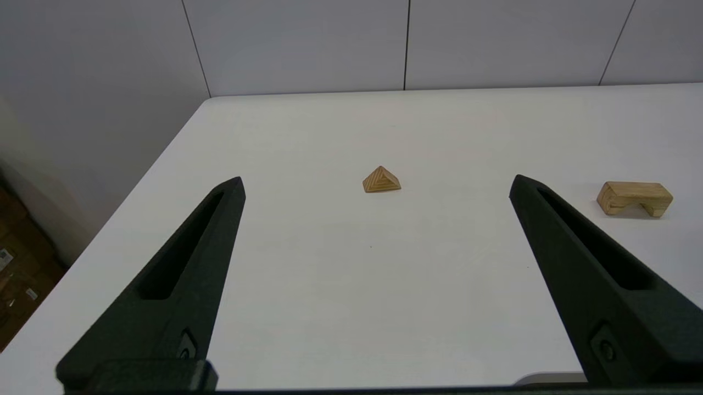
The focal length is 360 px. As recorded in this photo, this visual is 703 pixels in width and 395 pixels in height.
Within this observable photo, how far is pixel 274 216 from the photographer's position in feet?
1.409

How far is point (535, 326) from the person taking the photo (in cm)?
31.1

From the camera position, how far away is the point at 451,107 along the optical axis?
0.645 metres

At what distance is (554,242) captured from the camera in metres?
0.098

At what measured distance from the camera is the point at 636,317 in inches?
2.70

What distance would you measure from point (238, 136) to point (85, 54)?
0.375 m

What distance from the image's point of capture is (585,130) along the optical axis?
574 mm

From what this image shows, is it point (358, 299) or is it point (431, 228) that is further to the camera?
point (431, 228)

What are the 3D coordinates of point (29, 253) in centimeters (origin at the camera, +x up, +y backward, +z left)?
(-14.2, -97.7, 91.0)

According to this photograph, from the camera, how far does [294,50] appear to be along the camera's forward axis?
667 mm

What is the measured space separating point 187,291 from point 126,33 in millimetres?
765

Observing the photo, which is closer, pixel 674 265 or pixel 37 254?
pixel 674 265

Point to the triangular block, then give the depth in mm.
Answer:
[380,180], 460 mm

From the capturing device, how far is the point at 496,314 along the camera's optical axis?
1.053 ft

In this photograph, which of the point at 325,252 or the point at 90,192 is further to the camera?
the point at 90,192

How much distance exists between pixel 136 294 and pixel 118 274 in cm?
36.2

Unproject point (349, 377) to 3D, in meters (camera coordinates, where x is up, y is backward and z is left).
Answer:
(-0.140, -0.281, 0.006)

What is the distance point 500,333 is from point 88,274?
0.411 m
